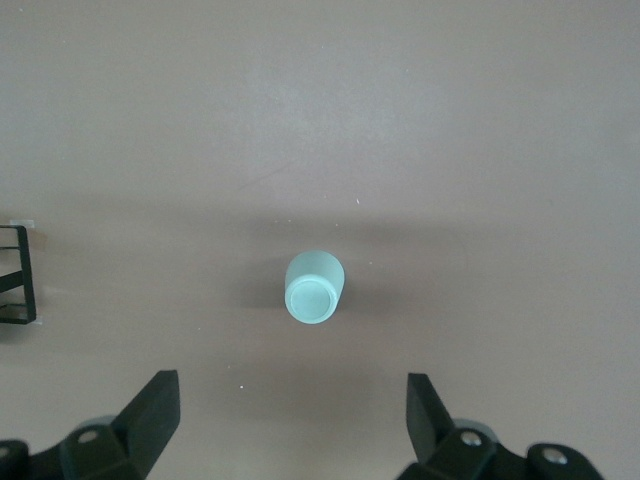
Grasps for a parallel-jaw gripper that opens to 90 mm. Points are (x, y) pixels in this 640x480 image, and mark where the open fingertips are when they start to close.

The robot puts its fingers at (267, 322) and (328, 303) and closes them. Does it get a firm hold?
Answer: No

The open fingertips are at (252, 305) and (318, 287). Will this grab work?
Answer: No

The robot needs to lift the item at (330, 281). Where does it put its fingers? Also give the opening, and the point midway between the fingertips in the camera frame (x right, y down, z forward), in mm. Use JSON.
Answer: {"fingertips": [[279, 281], [346, 292]], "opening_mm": 78, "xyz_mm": [-11, 52, 444]}

